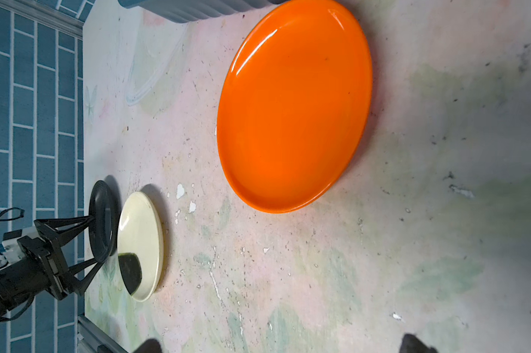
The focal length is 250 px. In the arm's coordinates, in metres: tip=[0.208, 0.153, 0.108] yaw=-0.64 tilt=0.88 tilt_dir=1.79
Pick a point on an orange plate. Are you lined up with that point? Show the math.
Orange plate: at (293, 108)
Spot straight below the gripper: (373, 293)
Offset right in the picture ≈ -0.056 m
Offset up in the picture ≈ 0.130 m
Picture right, in the arm's axes = (cos(yaw), sin(yaw)) = (cos(-0.64), sin(-0.64)) = (0.802, -0.597)
Picture up, in the arm's axes = (-sin(yaw), cos(yaw)) = (0.597, 0.802)
Move = offset right × picture right + offset up × picture up = -0.056 × (0.802, -0.597) + 0.130 × (0.597, 0.802) = (0.033, 0.138) m
Target = tip + move = (0.208, 0.153) + (0.033, 0.138) = (0.241, 0.291) m
Length of the move = √(0.033² + 0.138²) = 0.142 m
Lined up (within 0.02 m)? 0.142 ≥ 0.02, so no
